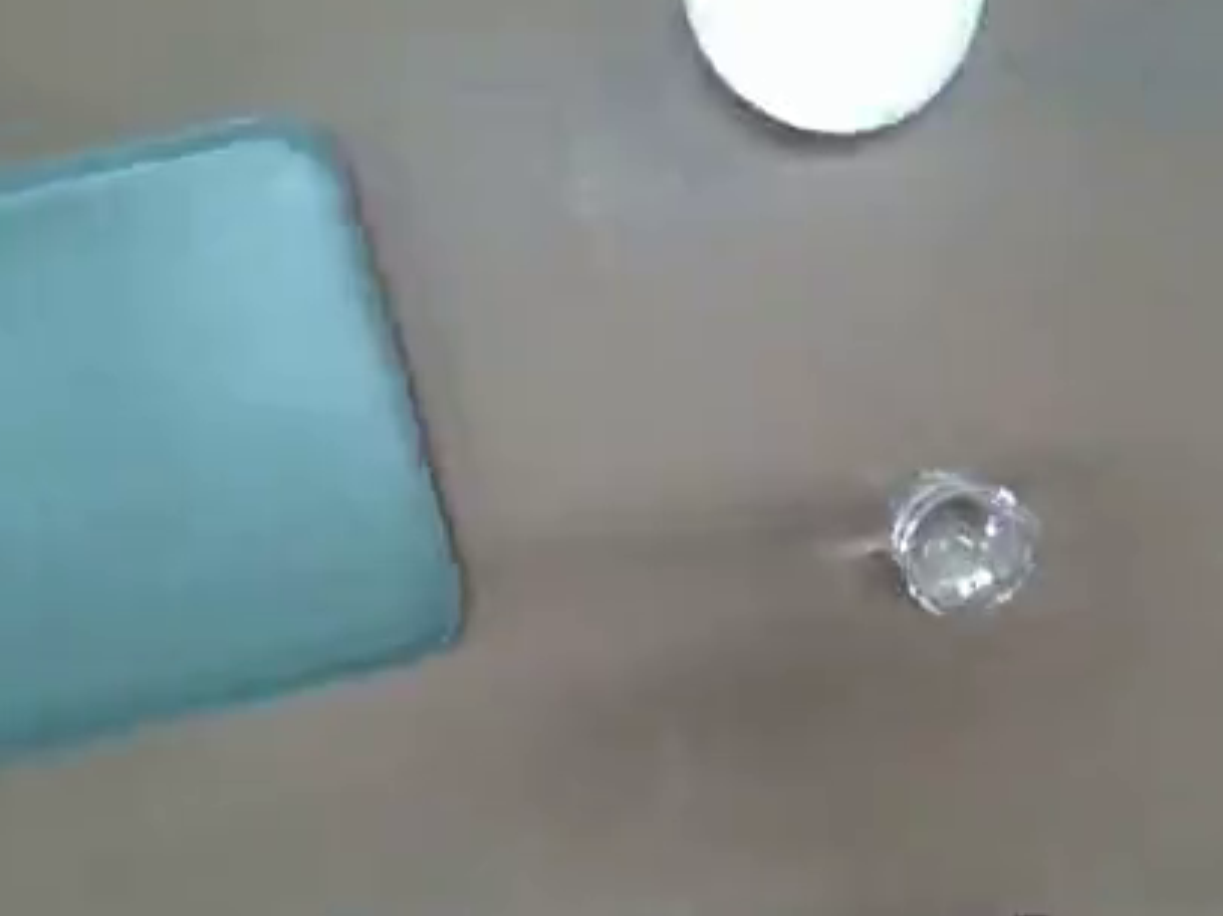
Input: Checking: how far is the measuring cup from my camera right now?
Output: 577 millimeters, roughly.
Input: will need to grip the measuring cup, how wide is it
Output: Somewhere near 72 millimeters.
Input: depth of the worktop
Output: About 550 millimeters.
Input: From this vantage point, how far off is the grey tray?
Output: That's 522 millimeters.
